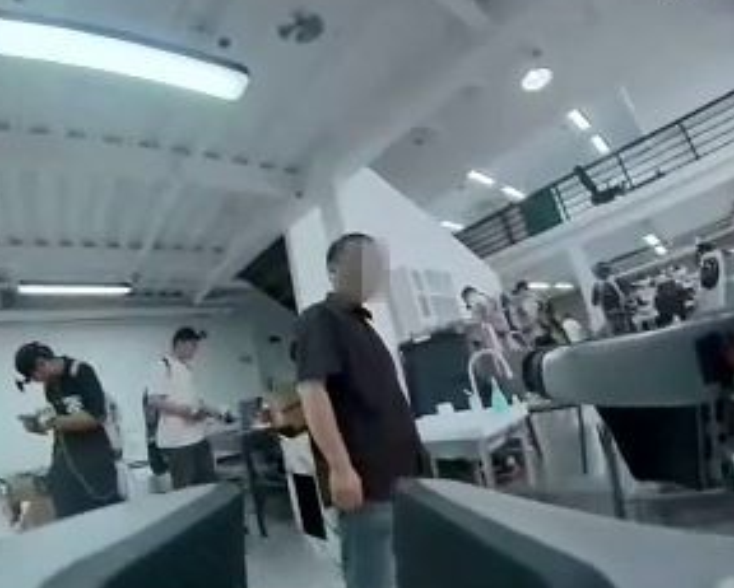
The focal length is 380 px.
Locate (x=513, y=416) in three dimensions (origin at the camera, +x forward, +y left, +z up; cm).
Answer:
(181.0, -72.0, -59.1)

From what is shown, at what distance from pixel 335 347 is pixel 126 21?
1742 millimetres

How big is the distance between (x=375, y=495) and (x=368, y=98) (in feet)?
7.481

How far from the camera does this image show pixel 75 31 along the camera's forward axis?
1031mm

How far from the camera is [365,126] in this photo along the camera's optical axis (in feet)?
7.904

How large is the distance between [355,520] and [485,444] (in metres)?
0.806

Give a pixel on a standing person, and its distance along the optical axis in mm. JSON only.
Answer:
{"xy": [358, 400], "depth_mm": 1109}

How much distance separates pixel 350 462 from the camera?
106.2 centimetres

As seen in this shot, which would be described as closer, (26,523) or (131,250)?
(26,523)

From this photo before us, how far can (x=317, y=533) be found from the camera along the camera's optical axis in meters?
2.113

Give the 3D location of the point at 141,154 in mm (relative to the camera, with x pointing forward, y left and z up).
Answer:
(2147, 1437, 921)

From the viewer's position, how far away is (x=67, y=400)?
5.441 feet

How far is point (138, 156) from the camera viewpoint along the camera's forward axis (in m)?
2.130

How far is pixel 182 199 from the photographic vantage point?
2902 millimetres

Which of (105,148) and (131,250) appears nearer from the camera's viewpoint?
(105,148)

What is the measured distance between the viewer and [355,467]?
1.061m

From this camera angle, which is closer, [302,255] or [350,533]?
[350,533]

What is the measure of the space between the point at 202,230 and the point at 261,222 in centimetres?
69.9
